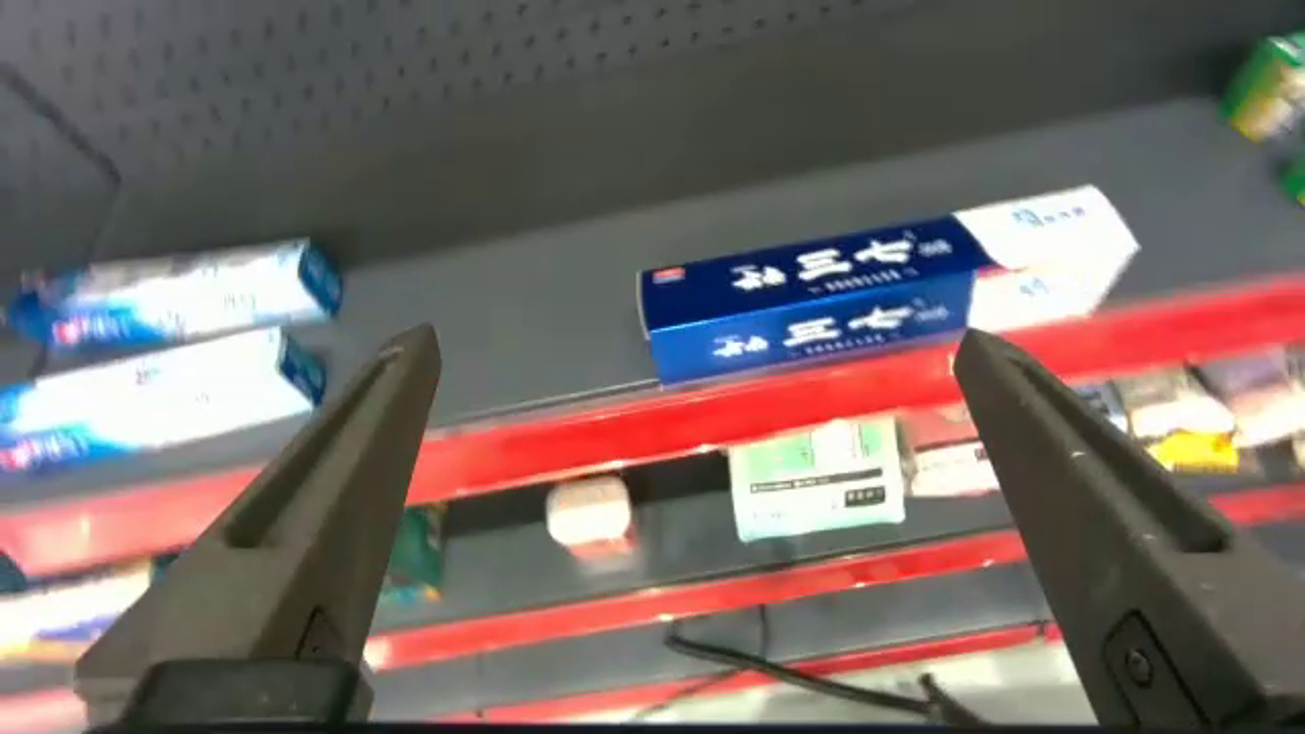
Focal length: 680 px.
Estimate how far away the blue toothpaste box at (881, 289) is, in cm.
29.9
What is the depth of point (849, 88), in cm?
46.1
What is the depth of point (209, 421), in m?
0.35
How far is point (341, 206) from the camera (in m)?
0.47
